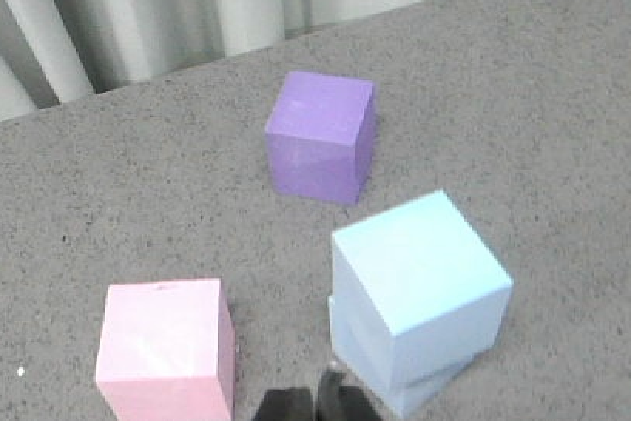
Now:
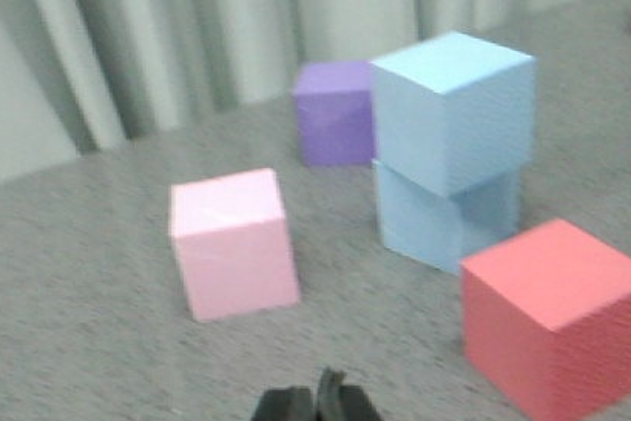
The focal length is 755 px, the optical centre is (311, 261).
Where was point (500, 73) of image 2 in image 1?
[465, 306]
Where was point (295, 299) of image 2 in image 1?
[228, 420]
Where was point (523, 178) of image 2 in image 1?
hidden
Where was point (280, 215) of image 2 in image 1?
[211, 372]
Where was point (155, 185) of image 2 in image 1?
[109, 185]
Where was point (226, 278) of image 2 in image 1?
[153, 407]
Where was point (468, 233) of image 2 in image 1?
[411, 400]
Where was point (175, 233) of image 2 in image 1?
[97, 374]
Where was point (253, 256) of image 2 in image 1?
[183, 396]
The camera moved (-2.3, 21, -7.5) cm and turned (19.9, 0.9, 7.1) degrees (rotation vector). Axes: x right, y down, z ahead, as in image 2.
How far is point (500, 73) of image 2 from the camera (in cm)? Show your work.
Match in image 1: (465, 306)
Lens distortion: small
With the camera's turn undone = (465, 306) rotated by (-19.9, -0.9, -7.1) degrees = (487, 564)
Shift in y = 564 - 73 = 491 px
Pixels from centre = 564 - 261 = 303 px
Depth = (focal length * move down - pixels from centre * move ahead) / shift = (755 * 21 - 303 * (-7.5)) / 491 = (15855 - (-2272.5)) / 491 = 18127.5 / 491 = 36.9 cm
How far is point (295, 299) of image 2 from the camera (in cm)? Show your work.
Match in image 1: (228, 420)
Lens distortion: small
With the camera's turn undone = (228, 420) rotated by (-19.9, -0.9, -7.1) degrees = (244, 741)
Shift in y = 741 - 299 = 442 px
Pixels from centre = 741 - 261 = 480 px
Depth = (focal length * move down - pixels from centre * move ahead) / shift = (755 * 21 - 480 * (-7.5)) / 442 = (15855 - (-3600)) / 442 = 19455 / 442 = 44.0 cm
